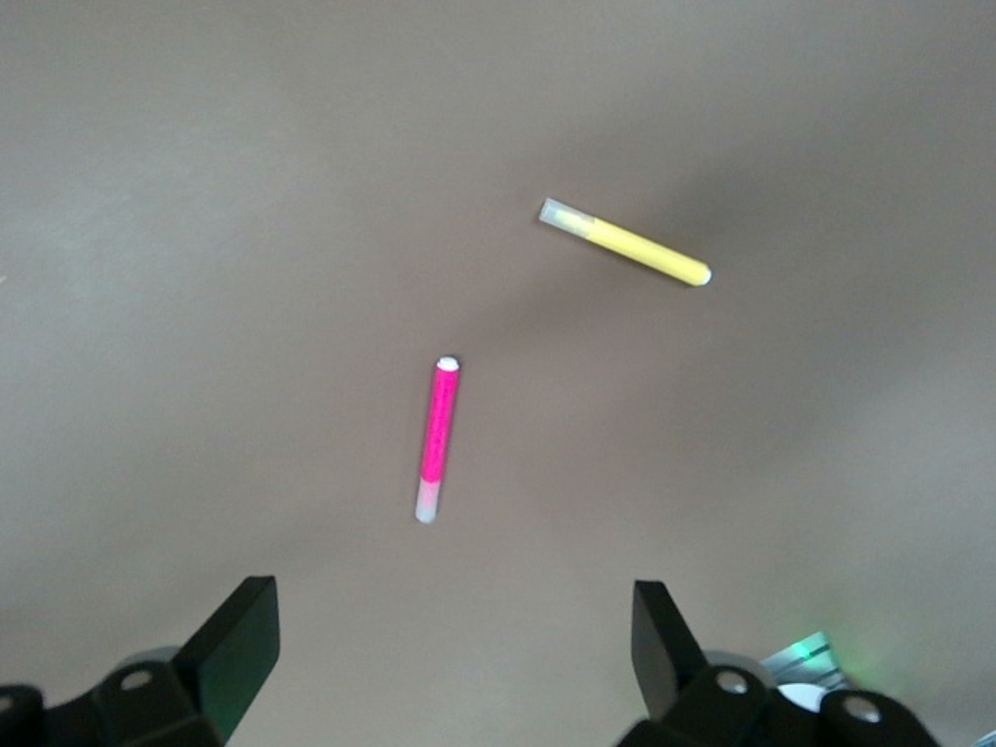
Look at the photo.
If the yellow pen at (599, 232) and the magenta-pink pen at (447, 369) are sorted by x with reverse=True, which ends up last, the magenta-pink pen at (447, 369) or the yellow pen at (599, 232)? The magenta-pink pen
From this camera angle, which side of the magenta-pink pen at (447, 369) should you avoid searching to find the yellow pen at (599, 232): right or left? Left
